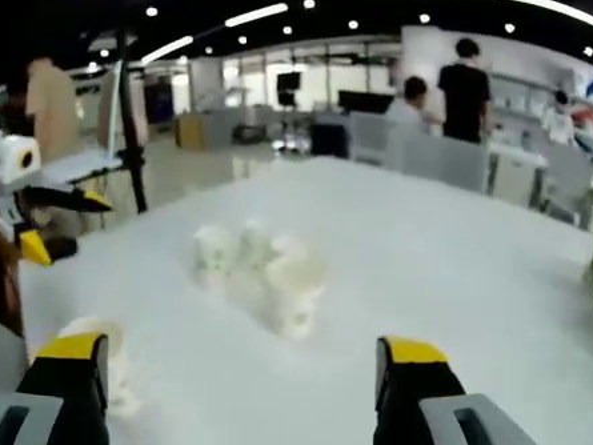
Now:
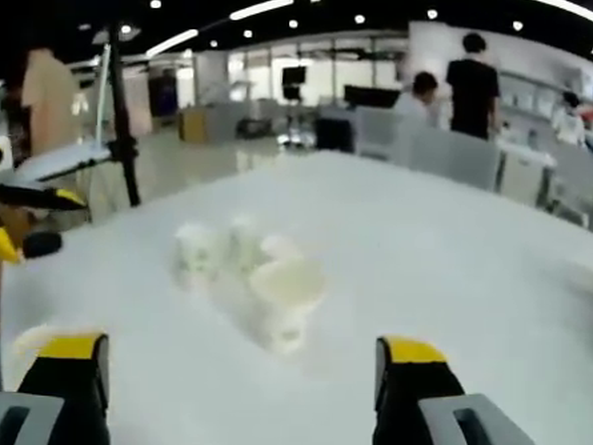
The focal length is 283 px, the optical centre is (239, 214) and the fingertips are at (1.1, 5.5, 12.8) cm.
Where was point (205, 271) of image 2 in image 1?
[221, 269]
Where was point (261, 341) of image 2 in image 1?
[274, 328]
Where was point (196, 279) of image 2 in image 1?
[213, 277]
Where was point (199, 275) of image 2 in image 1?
[216, 273]
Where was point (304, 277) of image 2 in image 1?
[311, 270]
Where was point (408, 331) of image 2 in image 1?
[407, 329]
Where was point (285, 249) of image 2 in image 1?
[293, 247]
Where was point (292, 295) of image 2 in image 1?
[302, 284]
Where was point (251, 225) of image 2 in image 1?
[261, 227]
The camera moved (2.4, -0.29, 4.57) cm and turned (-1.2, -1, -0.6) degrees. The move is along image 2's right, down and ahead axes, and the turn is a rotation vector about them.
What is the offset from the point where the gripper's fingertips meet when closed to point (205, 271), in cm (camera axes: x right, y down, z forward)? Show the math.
In image 1: (221, 269)
Lens distortion: small
With the camera's turn undone = (221, 269) rotated by (1.2, 1, 0.6) degrees = (225, 263)
Disparity in x = 225 - 205 = 20 px
Pixels from centre = 225 - 239 = -14 px
Depth = (focal length · move right - pixels from centre · move ahead) / disparity = (283 · 2.4 - (-14) · 4.57) / 20 = (679.2 - (-63.98)) / 20 = 743.18 / 20 = 37.2 cm
Right of the camera = (x - centre x) · depth / focal length = (205 - 239) · 37.2 / 283 = -4.5 cm
Down from the camera = (y - centre y) · depth / focal length = (271 - 214) · 37.2 / 283 = 7.5 cm
From the fingertips = (right, down, depth) - fingertips = (-4.5, 7.5, 37.2) - (1.1, 5.5, 12.8) = (-5.6, 2.0, 24.4) cm
If I closed now, would that point be between the fingertips? no
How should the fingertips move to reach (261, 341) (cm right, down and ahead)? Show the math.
In image 1: (274, 328)
Lens distortion: too large to triangulate
Depth by eye ≈ 29.6 cm
Right of the camera ≈ 2.5 cm
Down from the camera ≈ 14.3 cm
From the fingertips = (right, down, depth) - fingertips = (2.5, 14.3, 29.6) - (1.1, 5.5, 12.8) = (1.4, 8.8, 16.8) cm
If I closed now, would that point be between the fingertips? no
